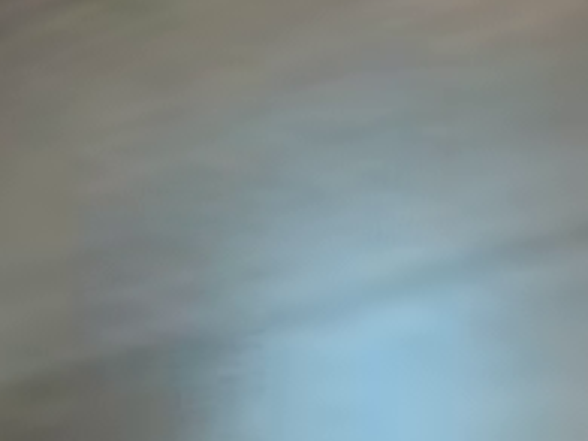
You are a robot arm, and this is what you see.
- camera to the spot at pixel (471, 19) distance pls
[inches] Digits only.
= 15.5
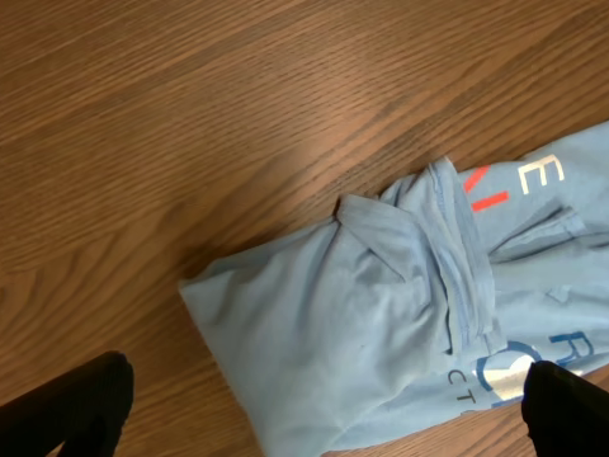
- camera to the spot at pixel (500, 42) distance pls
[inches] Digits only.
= 12.3
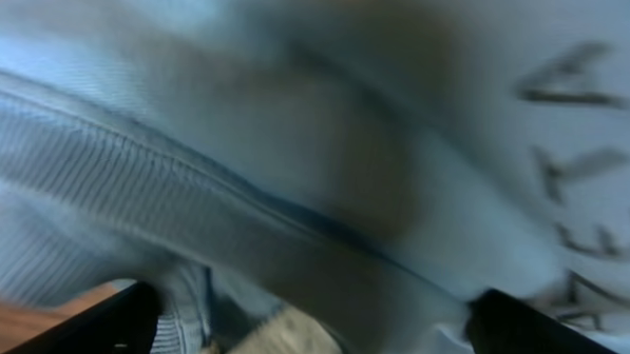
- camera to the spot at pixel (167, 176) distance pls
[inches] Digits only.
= 3.7
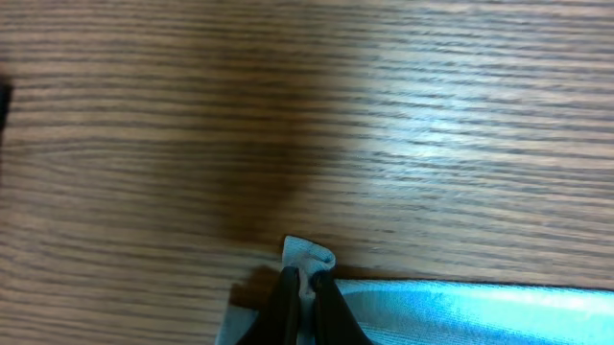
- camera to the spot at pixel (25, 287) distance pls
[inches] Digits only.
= 4.4
